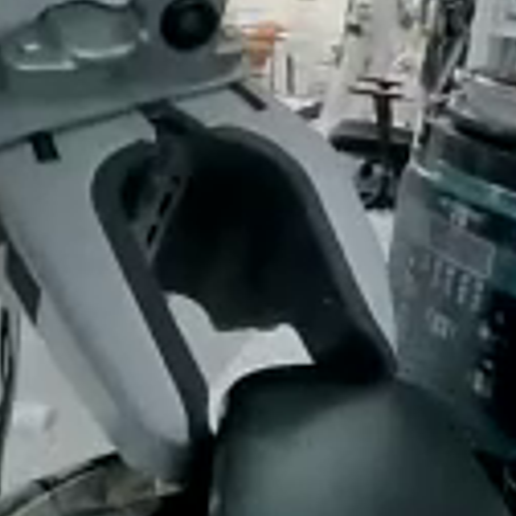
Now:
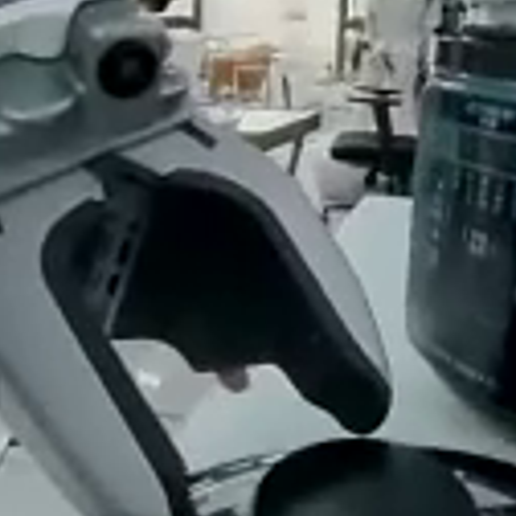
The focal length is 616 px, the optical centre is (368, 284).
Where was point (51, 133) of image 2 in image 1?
moved
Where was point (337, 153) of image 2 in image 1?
[336, 143]
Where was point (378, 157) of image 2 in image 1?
[376, 148]
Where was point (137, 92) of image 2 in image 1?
moved
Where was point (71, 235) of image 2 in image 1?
moved
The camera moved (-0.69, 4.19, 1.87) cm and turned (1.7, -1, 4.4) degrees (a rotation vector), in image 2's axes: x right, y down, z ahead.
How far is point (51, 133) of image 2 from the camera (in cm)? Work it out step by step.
Same point in image 1: it moved, so can't triangulate
Depth ≈ 14.6 cm
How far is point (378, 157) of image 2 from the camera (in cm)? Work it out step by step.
Same point in image 1: (376, 148)
Lens distortion: small
Without the rotation = (376, 148) rotated by (-1.7, 1, -4.4) degrees = (377, 166)
Disparity in y = 166 − 157 = 9 px, too small to triangulate
Depth ≈ 277.1 cm
